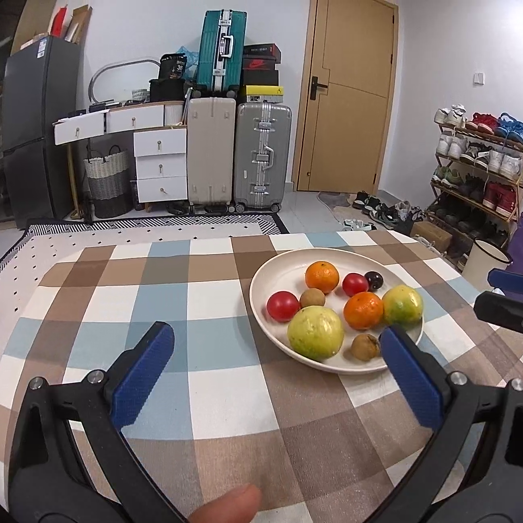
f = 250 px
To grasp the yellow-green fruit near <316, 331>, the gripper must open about 0.047m.
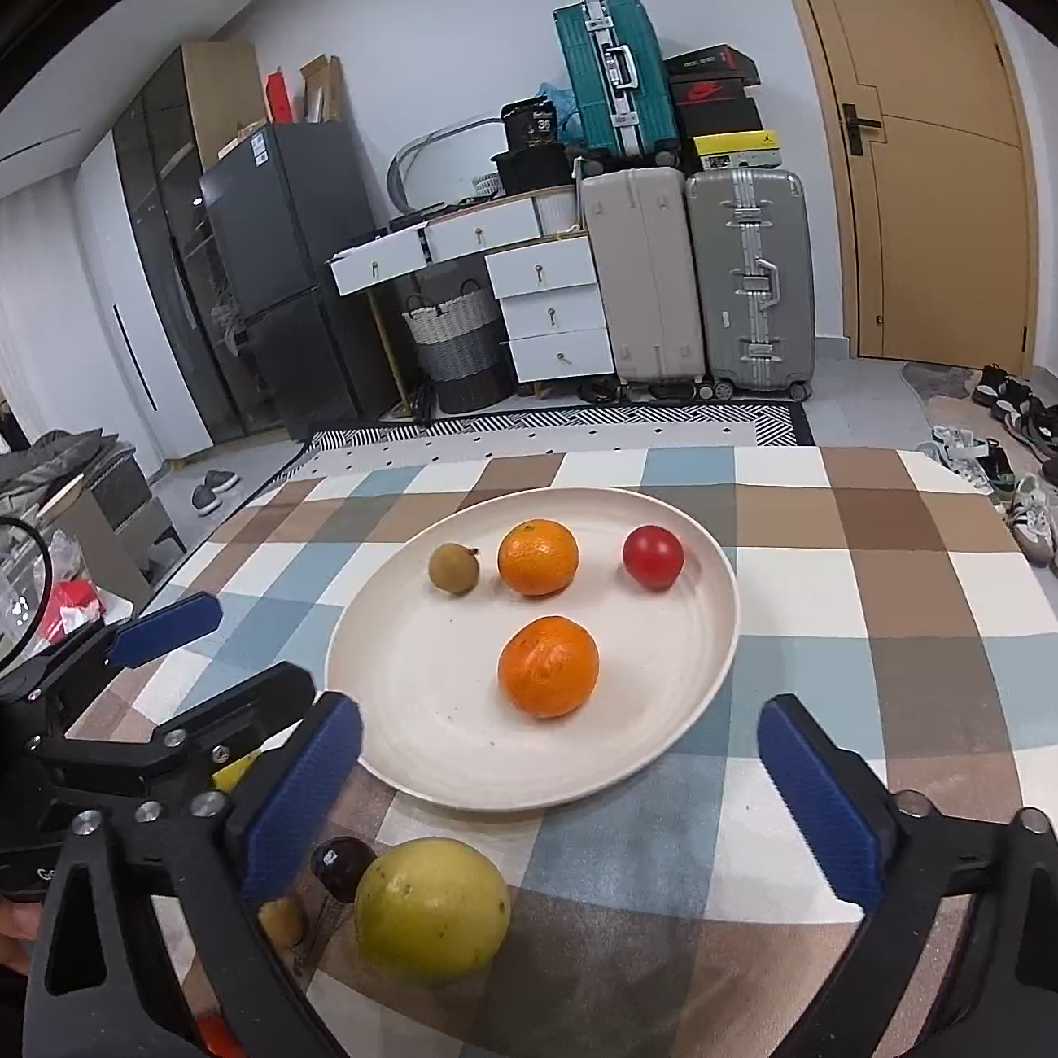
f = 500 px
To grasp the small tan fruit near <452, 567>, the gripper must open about 0.029m.
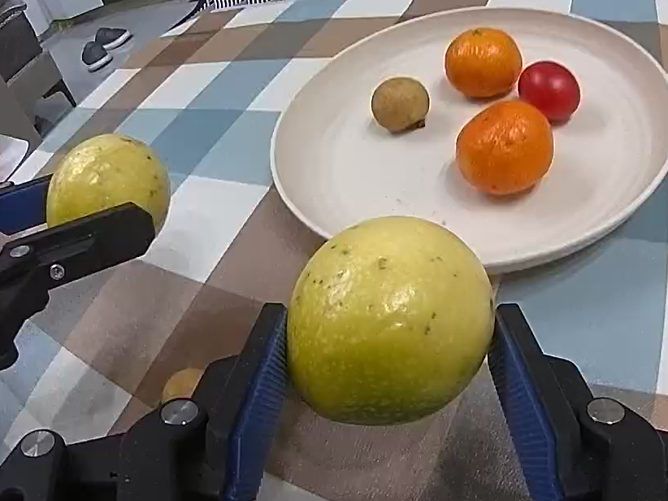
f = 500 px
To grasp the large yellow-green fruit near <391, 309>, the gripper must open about 0.044m.
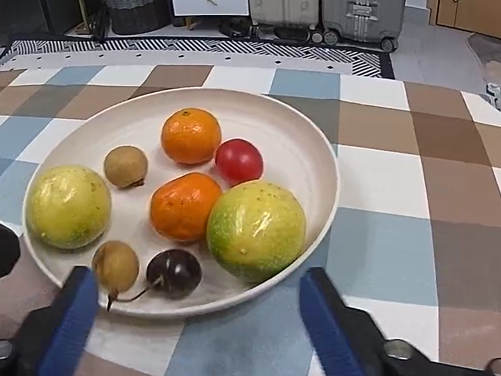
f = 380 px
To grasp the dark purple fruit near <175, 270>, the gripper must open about 0.026m.
